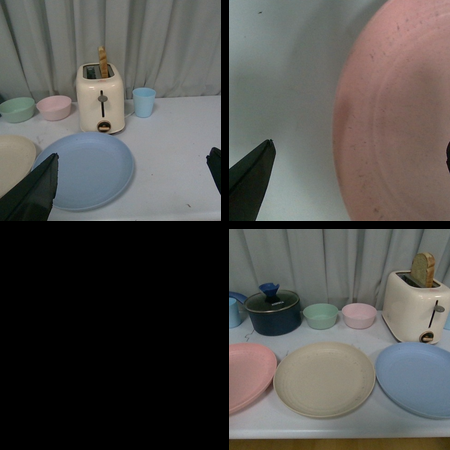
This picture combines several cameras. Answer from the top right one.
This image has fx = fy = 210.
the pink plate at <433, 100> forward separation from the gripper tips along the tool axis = 5.6 centimetres
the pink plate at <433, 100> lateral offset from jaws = Right by 6.2 centimetres
